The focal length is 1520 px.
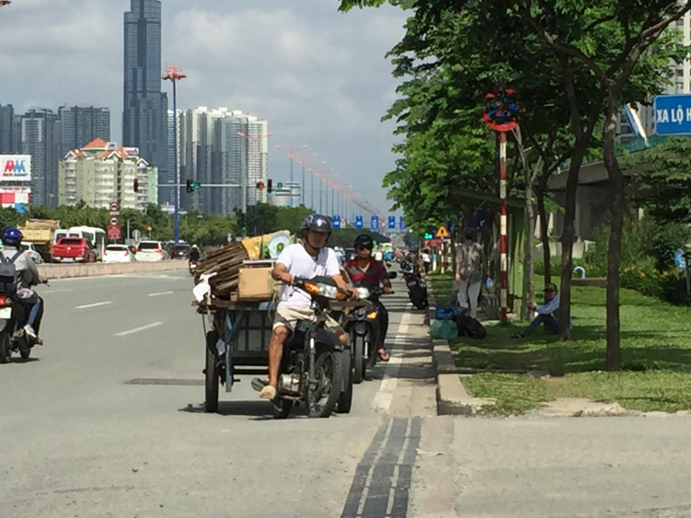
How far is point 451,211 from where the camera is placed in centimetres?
5314

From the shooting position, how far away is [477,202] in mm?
32196

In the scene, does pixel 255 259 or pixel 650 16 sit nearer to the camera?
pixel 255 259

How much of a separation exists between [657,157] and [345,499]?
28.9m

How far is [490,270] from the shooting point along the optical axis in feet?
117

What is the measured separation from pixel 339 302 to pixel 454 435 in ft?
6.40

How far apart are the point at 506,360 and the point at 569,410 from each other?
6133mm

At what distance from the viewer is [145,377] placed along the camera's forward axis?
17.4 meters

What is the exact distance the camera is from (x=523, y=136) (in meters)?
30.2

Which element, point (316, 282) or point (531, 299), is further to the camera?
point (531, 299)

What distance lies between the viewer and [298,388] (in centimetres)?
1244

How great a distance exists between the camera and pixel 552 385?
14780 millimetres

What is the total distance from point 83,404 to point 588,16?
34.2 feet

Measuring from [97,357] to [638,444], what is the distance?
11226 millimetres

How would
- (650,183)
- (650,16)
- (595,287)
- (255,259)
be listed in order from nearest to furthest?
(255,259) < (650,16) < (650,183) < (595,287)

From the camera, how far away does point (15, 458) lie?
9.97 meters

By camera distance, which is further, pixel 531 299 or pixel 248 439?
pixel 531 299

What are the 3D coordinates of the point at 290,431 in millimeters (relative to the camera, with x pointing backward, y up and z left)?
(-11338, -1290, 412)

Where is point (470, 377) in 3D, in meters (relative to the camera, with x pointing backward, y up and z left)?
(-15.57, -1.21, -1.28)

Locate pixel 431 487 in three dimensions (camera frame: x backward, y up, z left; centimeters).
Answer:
(-867, -130, -49)

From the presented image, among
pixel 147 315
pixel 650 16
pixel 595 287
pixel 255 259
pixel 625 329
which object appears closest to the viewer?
pixel 255 259

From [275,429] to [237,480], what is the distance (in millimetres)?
2825

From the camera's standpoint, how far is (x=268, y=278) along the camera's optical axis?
12861 millimetres
